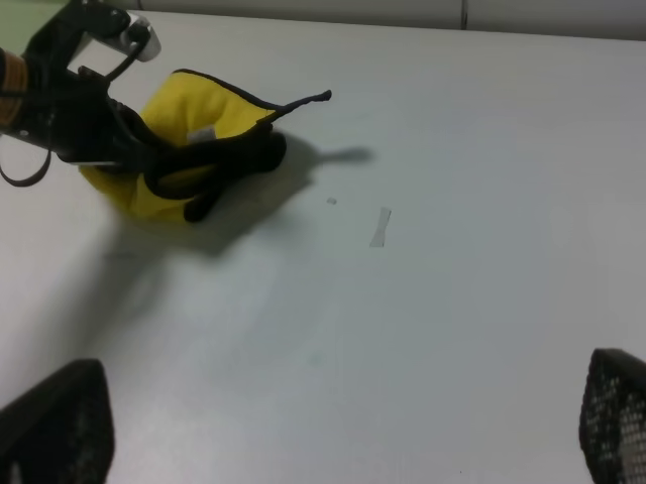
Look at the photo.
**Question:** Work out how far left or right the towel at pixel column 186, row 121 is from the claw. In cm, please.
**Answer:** 10.1 centimetres left

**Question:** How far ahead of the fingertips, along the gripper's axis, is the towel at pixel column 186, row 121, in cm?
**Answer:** 39.4 centimetres

